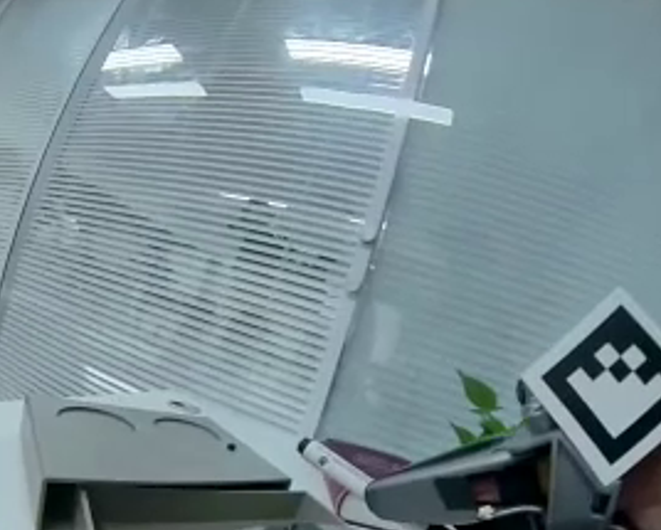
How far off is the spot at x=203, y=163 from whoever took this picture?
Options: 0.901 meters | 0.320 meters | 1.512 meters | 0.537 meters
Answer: 0.901 meters
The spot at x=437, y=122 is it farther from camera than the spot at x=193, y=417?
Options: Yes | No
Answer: Yes
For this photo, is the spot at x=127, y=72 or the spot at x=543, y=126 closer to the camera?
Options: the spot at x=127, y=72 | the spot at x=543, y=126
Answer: the spot at x=543, y=126
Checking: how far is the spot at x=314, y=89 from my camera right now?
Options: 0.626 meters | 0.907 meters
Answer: 0.907 meters
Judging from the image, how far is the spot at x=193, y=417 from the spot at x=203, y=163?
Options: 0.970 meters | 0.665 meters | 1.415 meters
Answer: 0.665 meters
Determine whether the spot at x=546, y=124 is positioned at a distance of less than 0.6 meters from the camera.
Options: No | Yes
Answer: No
